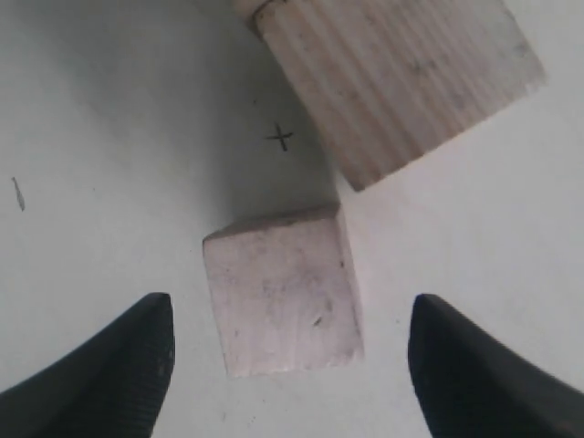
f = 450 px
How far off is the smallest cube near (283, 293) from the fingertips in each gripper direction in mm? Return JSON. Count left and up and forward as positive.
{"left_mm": 1, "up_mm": 6, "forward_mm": 4}
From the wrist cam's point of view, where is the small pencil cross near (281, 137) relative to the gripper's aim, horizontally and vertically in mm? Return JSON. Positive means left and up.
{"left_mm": 2, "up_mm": 38}
